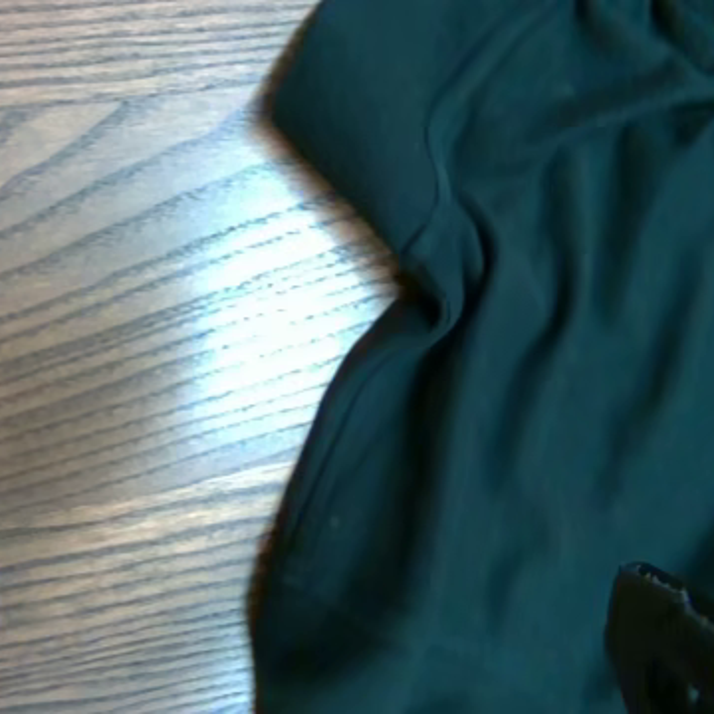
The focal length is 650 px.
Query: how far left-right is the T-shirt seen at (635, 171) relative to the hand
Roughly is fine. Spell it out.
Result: right: twelve centimetres
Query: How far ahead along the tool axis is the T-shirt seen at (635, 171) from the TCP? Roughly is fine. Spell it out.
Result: seventeen centimetres
